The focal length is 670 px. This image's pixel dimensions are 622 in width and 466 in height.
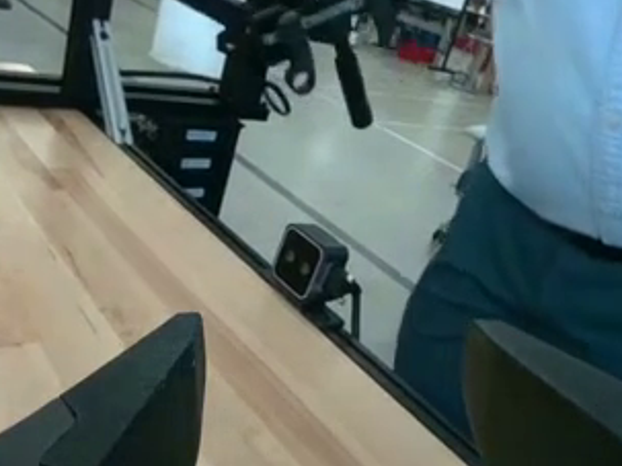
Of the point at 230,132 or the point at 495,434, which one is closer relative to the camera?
the point at 495,434

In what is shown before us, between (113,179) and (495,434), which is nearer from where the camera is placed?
(495,434)

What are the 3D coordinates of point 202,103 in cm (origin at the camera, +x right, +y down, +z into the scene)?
(-15.2, -18.0, 91.4)

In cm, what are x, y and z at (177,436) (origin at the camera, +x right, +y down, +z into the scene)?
(-1.7, 2.6, 8.6)

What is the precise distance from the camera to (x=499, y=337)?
0.096m

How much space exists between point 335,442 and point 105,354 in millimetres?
140

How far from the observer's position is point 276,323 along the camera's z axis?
46.8cm

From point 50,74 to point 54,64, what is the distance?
0.049 meters

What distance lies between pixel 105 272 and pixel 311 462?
208 mm

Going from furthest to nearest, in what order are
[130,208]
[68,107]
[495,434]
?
[68,107] > [130,208] > [495,434]

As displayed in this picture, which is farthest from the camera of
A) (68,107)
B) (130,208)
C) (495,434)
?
(68,107)

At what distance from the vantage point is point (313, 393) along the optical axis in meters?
0.401

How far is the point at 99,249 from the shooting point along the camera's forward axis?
488 mm

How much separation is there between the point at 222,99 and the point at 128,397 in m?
0.921

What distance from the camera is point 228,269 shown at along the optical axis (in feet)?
1.710

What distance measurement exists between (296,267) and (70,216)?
18.7cm

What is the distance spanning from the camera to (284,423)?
1.205 ft

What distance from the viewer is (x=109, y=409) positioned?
70 millimetres

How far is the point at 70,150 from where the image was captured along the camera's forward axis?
0.653 m

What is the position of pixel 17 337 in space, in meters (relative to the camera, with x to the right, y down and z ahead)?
(-0.166, 0.059, 0.367)

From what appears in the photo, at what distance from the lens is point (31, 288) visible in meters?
0.416
